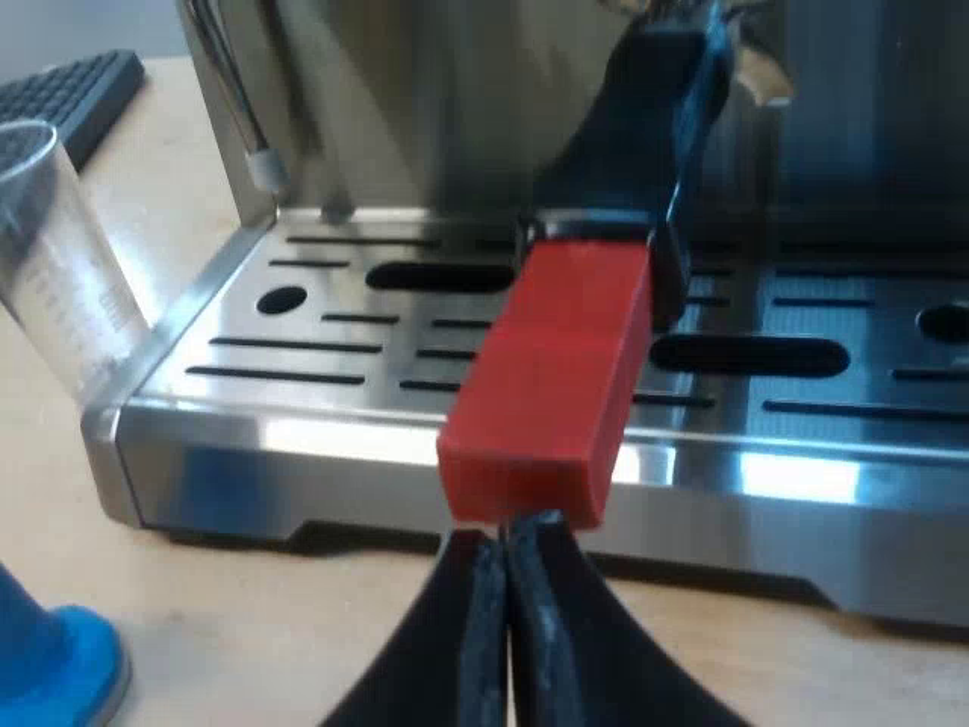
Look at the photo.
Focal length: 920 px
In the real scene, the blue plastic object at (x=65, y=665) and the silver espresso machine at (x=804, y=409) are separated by 230 millimetres, point to point.
